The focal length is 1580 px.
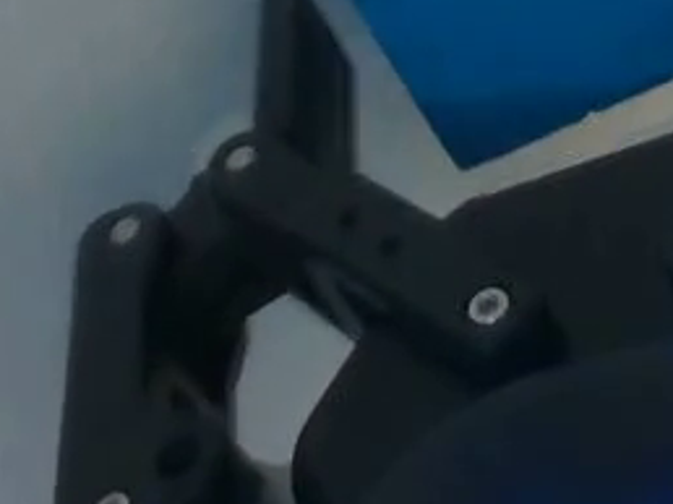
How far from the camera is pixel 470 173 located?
30.9 cm

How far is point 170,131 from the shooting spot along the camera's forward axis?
30.2cm

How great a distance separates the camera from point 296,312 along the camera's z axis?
330 mm

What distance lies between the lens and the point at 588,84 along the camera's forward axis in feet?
0.759

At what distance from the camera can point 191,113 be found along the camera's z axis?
0.299 m

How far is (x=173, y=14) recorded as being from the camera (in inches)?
11.26

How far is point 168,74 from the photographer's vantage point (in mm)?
294

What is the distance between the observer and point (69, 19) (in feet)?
0.941

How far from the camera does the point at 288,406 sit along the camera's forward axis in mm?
347
